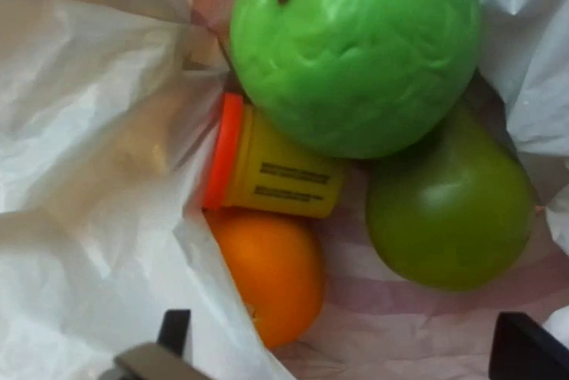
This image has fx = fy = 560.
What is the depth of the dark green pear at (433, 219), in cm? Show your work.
Real size ≈ 6.5 cm
Opposite edges: (379, 258), (518, 160)
Size in pixels = √((518 - 379)² + (258 - 160)²) = 170 px
Depth = focal length · real size / size in pixels = 560 · 6.5 / 170 = 21.4 cm
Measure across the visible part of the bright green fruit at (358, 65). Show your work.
Real size ≈ 7.9 cm
Opposite edges: (232, 65), (476, 65)
Size in pixels = 476 - 232 = 244 px
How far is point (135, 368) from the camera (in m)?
0.112
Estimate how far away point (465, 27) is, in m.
0.170
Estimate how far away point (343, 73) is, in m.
0.166
